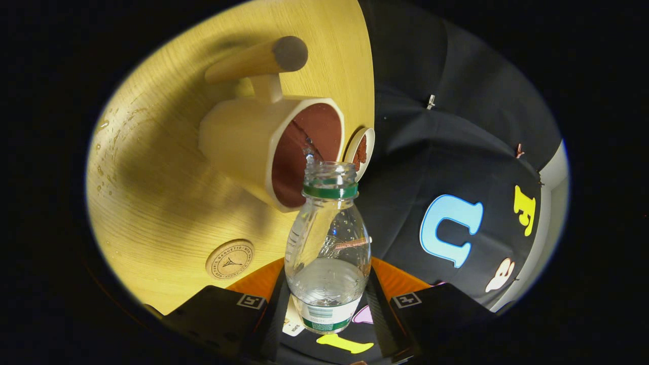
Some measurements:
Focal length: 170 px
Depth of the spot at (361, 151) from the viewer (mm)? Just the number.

502

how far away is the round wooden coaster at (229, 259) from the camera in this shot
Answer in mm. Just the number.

220

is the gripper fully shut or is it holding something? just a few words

partly open, holding something

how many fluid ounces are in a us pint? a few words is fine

16 us fluid ounces

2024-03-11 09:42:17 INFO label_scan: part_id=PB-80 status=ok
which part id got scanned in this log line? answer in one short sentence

the scanned part id was PB-80.

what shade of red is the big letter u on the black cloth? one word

blue

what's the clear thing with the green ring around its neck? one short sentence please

it's a clear bottle with some liquid in it.

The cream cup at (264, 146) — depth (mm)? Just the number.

67

